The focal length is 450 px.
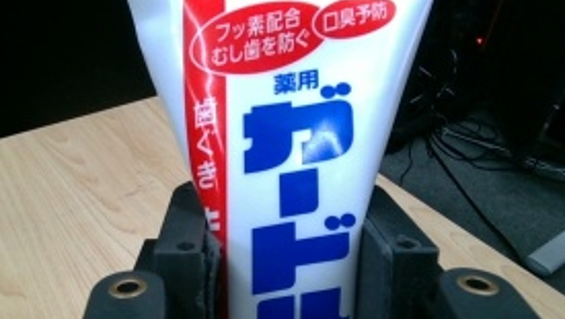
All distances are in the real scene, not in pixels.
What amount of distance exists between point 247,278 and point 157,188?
13.90 inches

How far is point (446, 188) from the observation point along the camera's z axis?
1632mm

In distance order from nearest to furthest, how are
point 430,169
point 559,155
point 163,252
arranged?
point 163,252
point 430,169
point 559,155

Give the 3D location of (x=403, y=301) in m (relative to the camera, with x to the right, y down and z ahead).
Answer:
(0.020, 0.023, 0.075)

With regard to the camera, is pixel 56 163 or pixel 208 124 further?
pixel 56 163

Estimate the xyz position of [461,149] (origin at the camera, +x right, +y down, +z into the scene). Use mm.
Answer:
(695, -38, 1835)

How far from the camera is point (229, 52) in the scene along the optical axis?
71 millimetres

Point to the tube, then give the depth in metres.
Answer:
[296,182], 0.078 metres

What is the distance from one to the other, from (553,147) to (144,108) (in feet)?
5.992

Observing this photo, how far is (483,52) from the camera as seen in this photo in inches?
77.11

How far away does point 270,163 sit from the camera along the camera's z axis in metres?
0.077

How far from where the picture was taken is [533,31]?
1813 mm

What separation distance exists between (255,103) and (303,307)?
0.039 metres

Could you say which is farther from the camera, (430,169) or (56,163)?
(430,169)

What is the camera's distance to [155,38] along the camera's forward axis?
0.072m

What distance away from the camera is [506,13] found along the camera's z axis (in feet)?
6.212

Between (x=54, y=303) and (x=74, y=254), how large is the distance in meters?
0.048

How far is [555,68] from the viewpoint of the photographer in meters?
1.762
